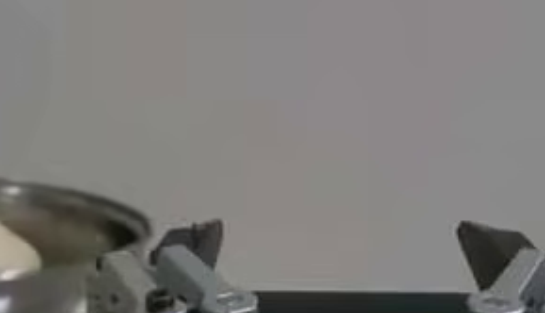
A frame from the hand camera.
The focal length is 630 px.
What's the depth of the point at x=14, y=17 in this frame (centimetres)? 62.8 cm.
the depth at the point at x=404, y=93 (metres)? 0.557 m.
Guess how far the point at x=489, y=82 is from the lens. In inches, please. 20.9 in.
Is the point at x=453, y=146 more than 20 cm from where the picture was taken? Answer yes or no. Yes.
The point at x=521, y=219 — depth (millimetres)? 528 mm.
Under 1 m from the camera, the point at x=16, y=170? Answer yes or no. Yes.
